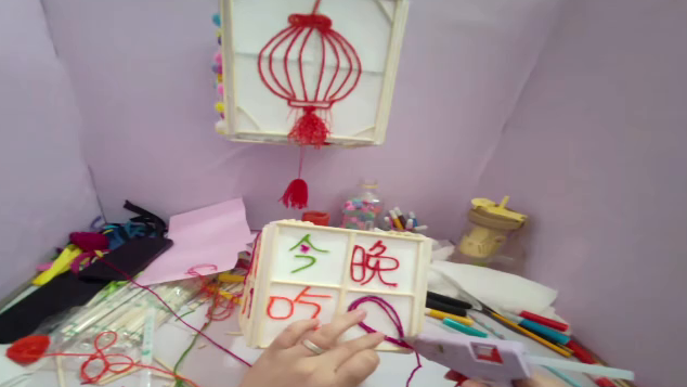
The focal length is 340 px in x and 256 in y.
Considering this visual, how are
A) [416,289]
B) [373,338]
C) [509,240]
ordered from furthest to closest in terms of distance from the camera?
1. [509,240]
2. [416,289]
3. [373,338]

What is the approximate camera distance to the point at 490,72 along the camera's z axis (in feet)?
2.349

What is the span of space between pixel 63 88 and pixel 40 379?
570mm

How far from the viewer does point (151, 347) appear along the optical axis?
327 millimetres

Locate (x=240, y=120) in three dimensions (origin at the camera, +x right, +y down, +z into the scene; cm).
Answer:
(-12.0, -10.8, 41.9)

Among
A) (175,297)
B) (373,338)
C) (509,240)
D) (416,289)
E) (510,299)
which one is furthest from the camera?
(509,240)

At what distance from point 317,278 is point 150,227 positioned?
522mm

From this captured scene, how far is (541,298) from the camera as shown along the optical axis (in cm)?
51.7

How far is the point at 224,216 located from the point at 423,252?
44.5 centimetres

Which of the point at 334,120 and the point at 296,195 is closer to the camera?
the point at 334,120

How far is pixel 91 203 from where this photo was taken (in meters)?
0.640

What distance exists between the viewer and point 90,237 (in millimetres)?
560

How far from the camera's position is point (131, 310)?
0.382m

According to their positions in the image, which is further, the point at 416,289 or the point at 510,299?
the point at 510,299

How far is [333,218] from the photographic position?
73.8 centimetres

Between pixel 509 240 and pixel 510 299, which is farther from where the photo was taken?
pixel 509 240

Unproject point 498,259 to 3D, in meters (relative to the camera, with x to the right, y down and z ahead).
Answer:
(0.274, 0.157, 0.611)

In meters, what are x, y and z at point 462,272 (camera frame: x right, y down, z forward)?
(0.194, 0.170, 0.548)

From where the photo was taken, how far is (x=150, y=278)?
0.449 meters

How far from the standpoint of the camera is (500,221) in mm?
588

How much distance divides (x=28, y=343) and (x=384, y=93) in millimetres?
559

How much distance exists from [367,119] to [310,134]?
79mm

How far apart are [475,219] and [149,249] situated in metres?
0.574
